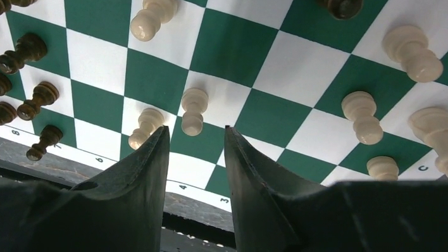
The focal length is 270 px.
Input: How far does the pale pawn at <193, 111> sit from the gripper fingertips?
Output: 1.3 centimeters.
